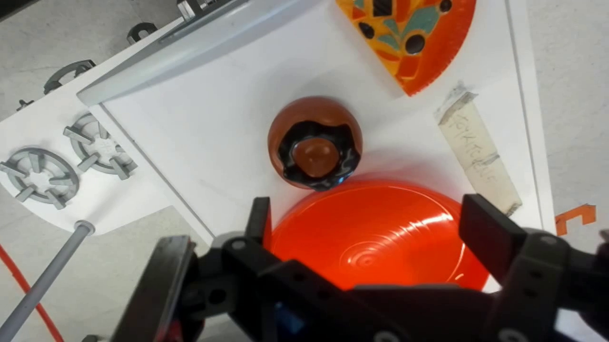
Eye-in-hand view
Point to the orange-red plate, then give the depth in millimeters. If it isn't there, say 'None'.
(376, 232), 278 mm
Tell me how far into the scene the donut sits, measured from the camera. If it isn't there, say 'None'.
205 mm
